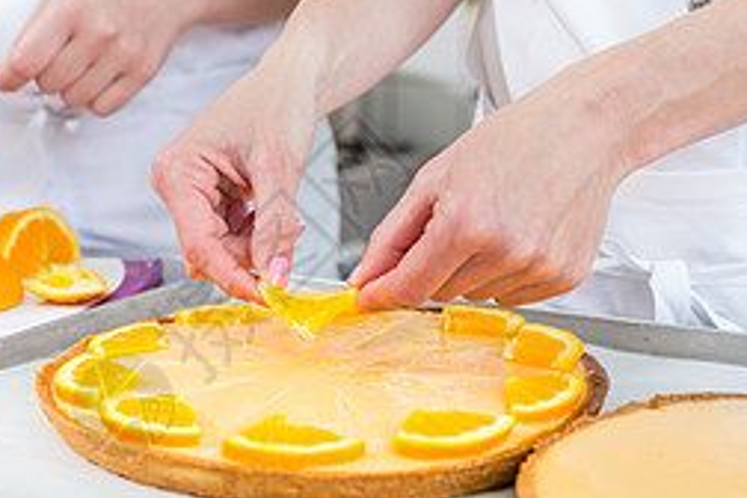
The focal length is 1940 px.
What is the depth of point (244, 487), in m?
0.869
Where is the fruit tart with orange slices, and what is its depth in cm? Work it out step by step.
Location: (321, 401)
Endpoints: (42, 407), (606, 389)
Span in pixels = √((606 - 42)² + (407 - 389)²) = 564 px
True span ≈ 28.0 cm
Depth = focal length × true span / span in pixels = 1940 × 28.0 / 564 = 96.3 cm
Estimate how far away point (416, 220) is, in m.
0.959
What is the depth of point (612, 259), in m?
1.138
